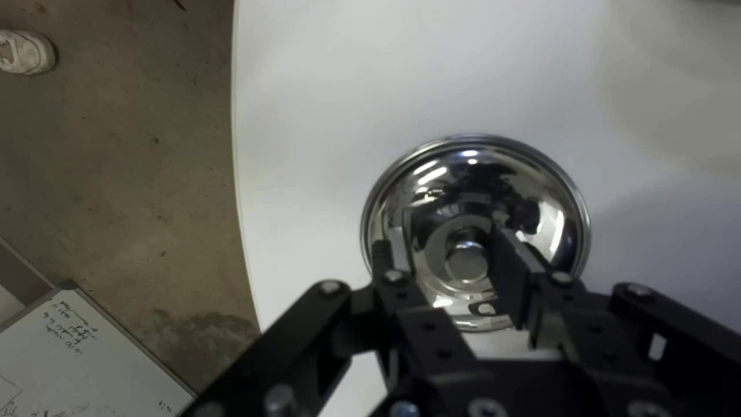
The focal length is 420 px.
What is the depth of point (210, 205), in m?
1.15
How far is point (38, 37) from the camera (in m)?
1.04
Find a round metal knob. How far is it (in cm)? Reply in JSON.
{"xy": [466, 265], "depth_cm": 17.4}
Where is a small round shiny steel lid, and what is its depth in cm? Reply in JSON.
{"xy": [474, 183], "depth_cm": 17.4}
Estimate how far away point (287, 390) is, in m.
0.09
